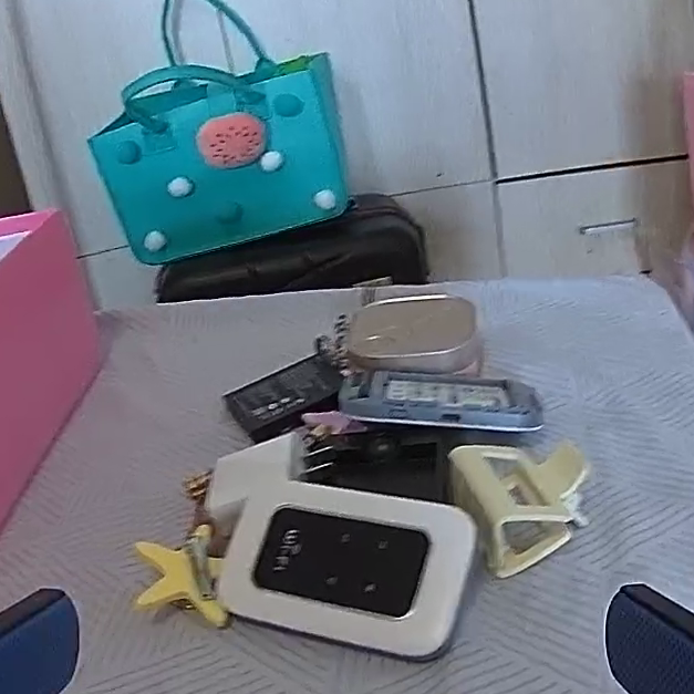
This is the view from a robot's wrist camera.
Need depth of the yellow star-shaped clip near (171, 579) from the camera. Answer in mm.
It's about 325 mm away.
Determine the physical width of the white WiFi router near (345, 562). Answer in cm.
Probably around 6 cm.
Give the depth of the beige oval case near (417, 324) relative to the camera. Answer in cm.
I'd estimate 46 cm.
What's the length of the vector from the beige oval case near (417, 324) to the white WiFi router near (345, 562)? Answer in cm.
Around 19 cm, point to point.
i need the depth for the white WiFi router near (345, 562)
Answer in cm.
About 30 cm from the camera.
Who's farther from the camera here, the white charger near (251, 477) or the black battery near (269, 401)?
It would be the black battery.
